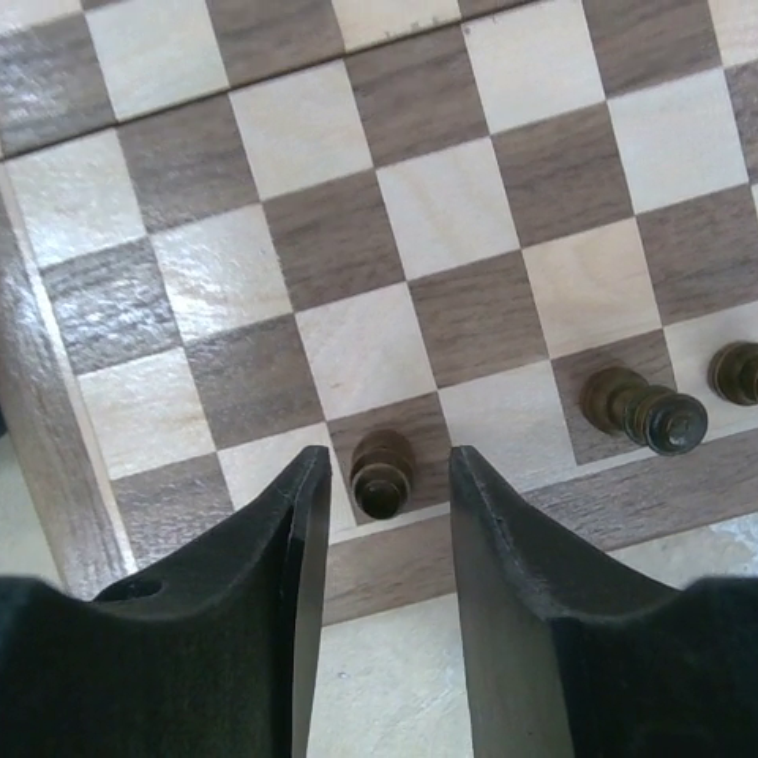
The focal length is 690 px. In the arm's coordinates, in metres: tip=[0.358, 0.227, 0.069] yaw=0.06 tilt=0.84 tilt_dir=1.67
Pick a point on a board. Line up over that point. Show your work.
Board: at (567, 188)
Going straight down, the gripper lands at: (395, 442)
Offset right in the picture: about 0.044 m
Offset up in the picture: about 0.065 m
Picture right, in the arm's axes = (cos(yaw), sin(yaw)) = (cos(0.06), sin(0.06)) = (0.998, 0.060)
Picture up, in the arm's axes = (-sin(yaw), cos(yaw)) = (-0.060, 0.998)
Move = offset right * picture right + offset up * picture up = 0.044 * (0.998, 0.060) + 0.065 * (-0.060, 0.998) = (0.040, 0.068) m
Target = tip + move = (0.358, 0.227) + (0.040, 0.068) = (0.398, 0.295) m
Distance to move = sqrt(0.040^2 + 0.068^2) = 0.079 m
Lined up already (within 0.02 m)? 0.079 >= 0.02, so no
